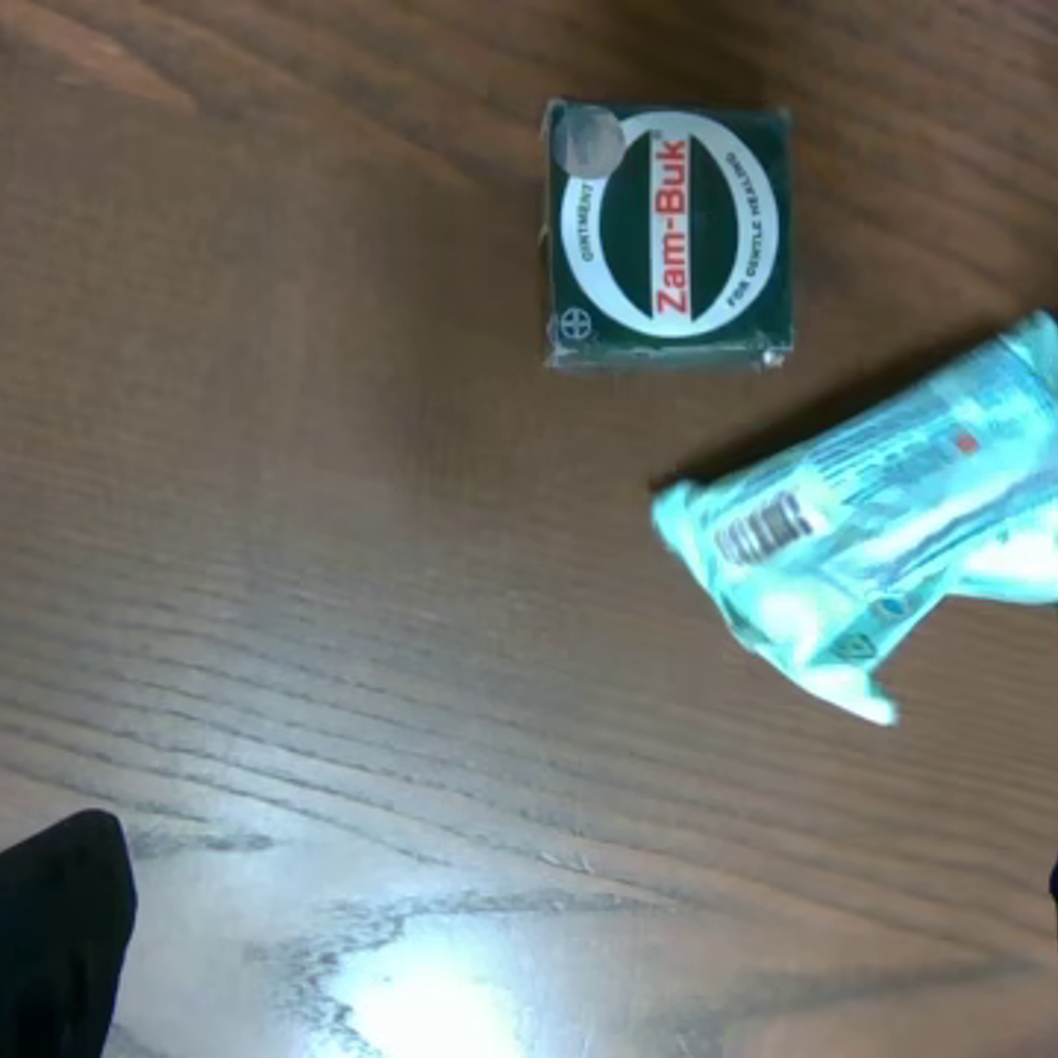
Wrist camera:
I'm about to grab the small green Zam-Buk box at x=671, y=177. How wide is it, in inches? About 2.4 inches
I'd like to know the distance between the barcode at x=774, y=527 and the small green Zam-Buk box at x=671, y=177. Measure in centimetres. About 9.1 centimetres
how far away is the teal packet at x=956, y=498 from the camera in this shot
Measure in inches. About 9.5 inches
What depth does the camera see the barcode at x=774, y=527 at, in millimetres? About 243 millimetres
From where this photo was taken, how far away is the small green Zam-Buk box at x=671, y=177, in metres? About 0.238 metres
